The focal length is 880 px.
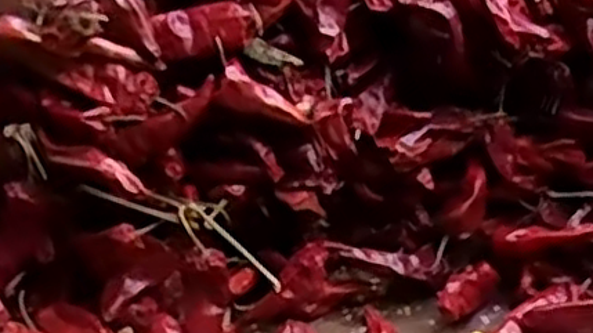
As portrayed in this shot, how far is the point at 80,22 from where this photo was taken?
1.761 ft

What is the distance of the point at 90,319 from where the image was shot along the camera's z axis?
1.795 feet

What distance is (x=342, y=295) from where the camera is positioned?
0.606 meters

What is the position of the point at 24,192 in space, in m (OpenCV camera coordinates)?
(-0.159, 0.017, 0.547)

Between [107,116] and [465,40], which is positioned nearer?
[107,116]

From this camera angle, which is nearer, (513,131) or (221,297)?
(221,297)

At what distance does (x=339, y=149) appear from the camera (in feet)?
2.007

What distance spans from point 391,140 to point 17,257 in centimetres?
25.2

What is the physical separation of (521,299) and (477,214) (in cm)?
6.7

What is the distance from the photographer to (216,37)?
57.1 centimetres

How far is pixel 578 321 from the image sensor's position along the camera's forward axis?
1.770 ft

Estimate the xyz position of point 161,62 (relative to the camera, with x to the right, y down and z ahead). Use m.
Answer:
(-0.081, -0.062, 0.561)

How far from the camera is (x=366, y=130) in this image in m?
0.614

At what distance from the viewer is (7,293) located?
0.561 m

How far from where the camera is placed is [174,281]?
56.8 centimetres

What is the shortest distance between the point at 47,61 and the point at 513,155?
312 millimetres

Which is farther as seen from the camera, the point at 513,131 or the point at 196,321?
the point at 513,131

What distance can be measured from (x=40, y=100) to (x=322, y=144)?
0.180 m

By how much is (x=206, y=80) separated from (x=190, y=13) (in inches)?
1.73

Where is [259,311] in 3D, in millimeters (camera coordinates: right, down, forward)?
(-25, 100, 608)

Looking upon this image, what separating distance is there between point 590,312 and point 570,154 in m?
0.129
